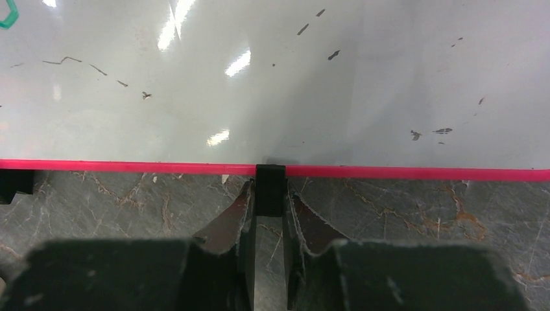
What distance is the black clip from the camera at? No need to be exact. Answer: approx. 0.12 meters
